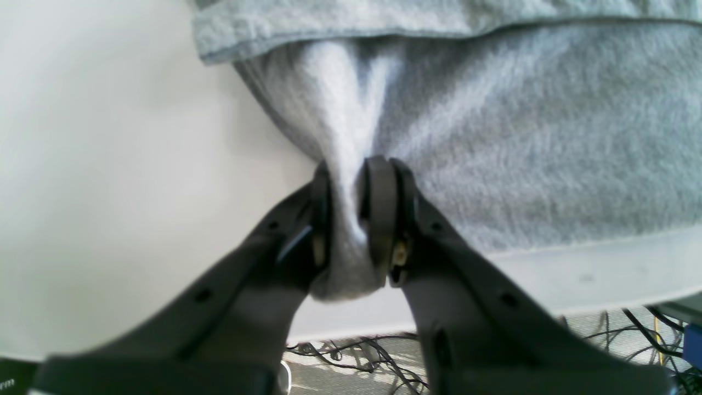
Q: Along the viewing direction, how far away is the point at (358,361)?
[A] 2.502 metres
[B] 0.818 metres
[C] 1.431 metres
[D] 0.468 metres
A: B
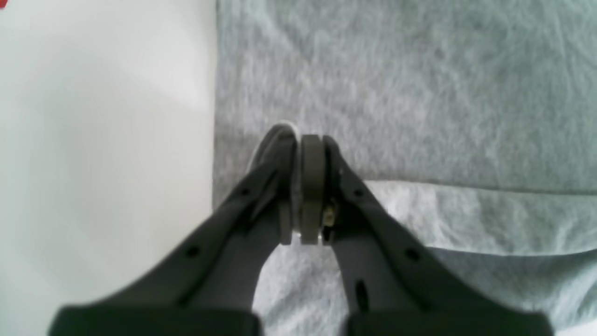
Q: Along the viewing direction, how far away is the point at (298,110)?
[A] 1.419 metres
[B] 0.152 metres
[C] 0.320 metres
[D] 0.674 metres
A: B
